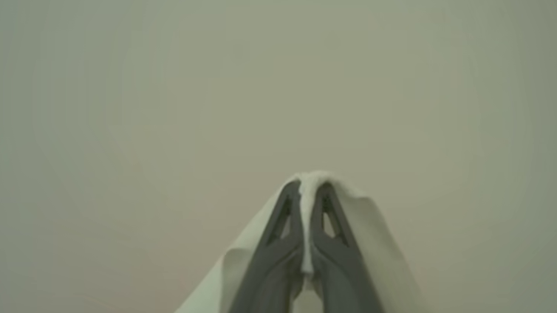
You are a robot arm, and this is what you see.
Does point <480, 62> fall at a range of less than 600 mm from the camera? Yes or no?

Yes

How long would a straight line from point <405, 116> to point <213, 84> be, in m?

0.157 m

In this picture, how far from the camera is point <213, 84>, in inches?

11.9 in

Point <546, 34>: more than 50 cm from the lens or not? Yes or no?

No

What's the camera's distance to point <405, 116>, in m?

0.278 m

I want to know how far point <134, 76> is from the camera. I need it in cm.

31.4 cm

